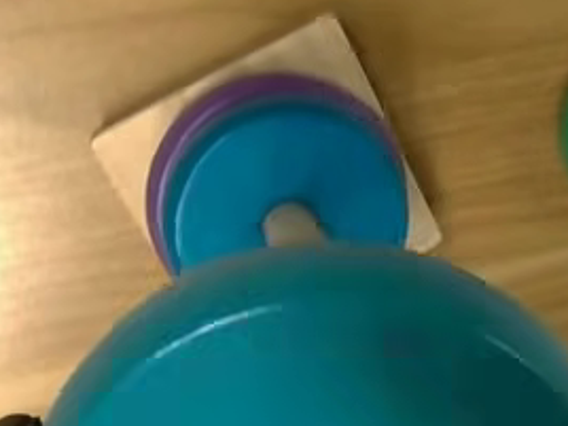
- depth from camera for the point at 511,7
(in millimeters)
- 273mm
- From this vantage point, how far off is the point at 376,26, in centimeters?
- 27.0cm
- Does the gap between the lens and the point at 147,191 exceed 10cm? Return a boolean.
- true
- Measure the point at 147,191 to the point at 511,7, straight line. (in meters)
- 0.136m
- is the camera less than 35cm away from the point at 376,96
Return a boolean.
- true
